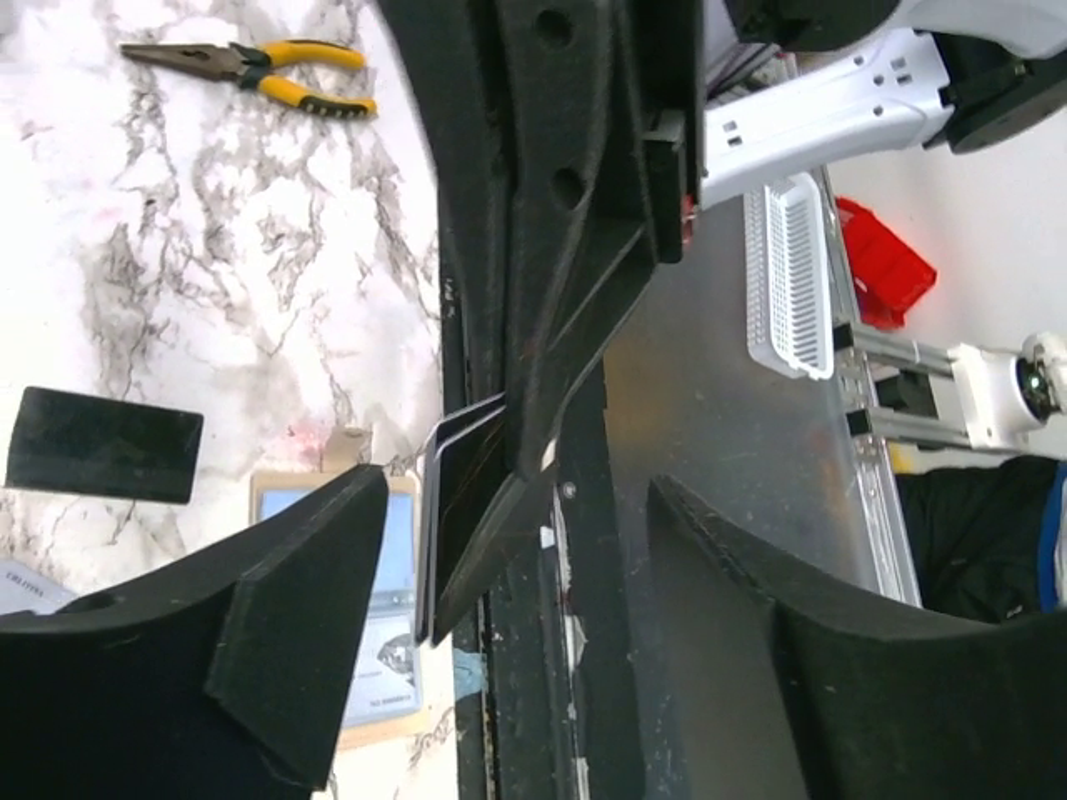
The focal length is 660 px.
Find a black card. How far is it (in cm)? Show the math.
Pixel: (104, 445)
Opposite edges: (96, 495), (111, 401)
Span in pixels = √((111 − 96)² + (495 − 401)²) = 95 px
Real span ≈ 5.1 cm
Distance from the camera = focal length × real span / span in pixels = 660 × 5.1 / 95 = 35.4 cm
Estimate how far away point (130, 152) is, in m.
0.39
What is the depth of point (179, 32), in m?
0.43
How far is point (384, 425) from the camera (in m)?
0.44
